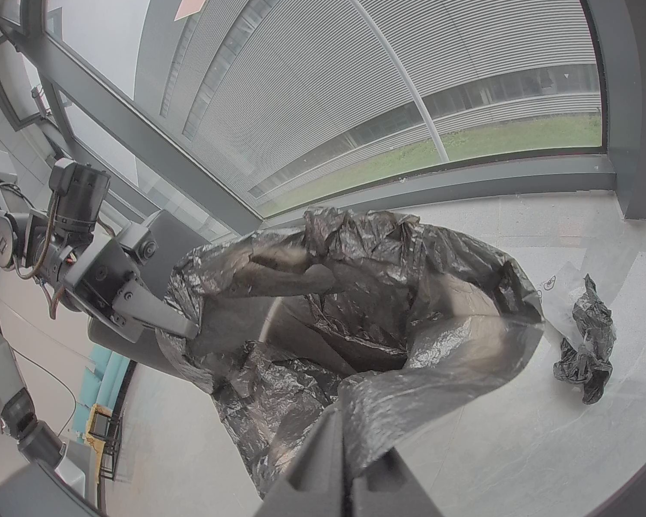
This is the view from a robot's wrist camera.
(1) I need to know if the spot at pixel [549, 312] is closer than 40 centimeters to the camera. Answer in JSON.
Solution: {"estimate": true}
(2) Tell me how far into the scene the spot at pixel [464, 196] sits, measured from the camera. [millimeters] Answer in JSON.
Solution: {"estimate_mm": 475}
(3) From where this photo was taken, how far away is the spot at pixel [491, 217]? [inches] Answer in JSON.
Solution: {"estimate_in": 15.9}
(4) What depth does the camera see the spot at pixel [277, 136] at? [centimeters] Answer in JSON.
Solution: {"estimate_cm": 72.3}
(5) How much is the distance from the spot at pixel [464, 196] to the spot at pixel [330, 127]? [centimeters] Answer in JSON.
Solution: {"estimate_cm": 41.0}
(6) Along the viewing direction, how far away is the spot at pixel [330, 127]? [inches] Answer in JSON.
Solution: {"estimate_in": 24.0}
